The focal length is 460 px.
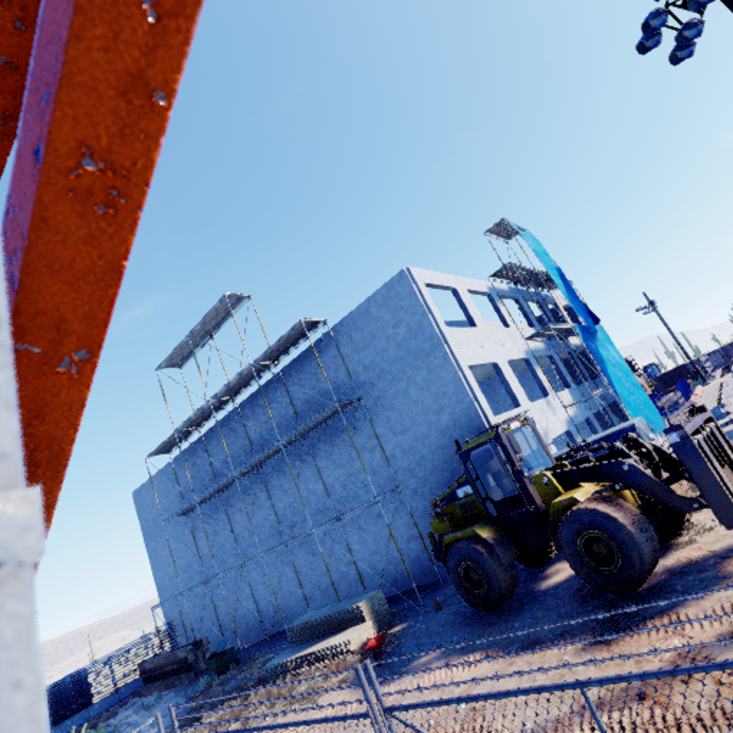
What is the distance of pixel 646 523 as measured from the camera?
9822mm

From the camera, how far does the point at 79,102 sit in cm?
37

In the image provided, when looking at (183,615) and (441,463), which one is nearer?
(441,463)

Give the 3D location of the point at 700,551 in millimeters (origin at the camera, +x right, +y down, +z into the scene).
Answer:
(7429, 4069, 10168)

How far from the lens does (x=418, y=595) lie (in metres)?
16.9

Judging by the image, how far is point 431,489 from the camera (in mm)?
18726

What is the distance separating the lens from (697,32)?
392 inches

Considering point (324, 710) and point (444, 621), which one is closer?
point (324, 710)

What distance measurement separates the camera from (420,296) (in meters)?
18.6

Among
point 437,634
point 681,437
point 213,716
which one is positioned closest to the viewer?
point 681,437

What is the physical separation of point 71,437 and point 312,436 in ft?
74.2

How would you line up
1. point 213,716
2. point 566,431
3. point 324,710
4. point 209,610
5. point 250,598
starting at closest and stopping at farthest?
point 324,710
point 213,716
point 566,431
point 250,598
point 209,610

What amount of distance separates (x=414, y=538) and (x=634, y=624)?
11.4 metres

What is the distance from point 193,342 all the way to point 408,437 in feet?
47.5

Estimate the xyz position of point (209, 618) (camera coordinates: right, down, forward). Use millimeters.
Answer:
(-9399, 15125, 29410)

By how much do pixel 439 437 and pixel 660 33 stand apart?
14225 mm

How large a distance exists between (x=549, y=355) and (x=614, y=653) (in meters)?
20.4

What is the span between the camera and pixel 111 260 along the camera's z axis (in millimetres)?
477

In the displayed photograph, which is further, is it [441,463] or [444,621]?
[441,463]

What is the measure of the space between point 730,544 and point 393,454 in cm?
1203

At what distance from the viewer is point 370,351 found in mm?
20278

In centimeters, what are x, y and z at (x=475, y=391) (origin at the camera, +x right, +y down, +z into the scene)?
(417, 92, 1743)

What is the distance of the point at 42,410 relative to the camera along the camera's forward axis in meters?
0.54
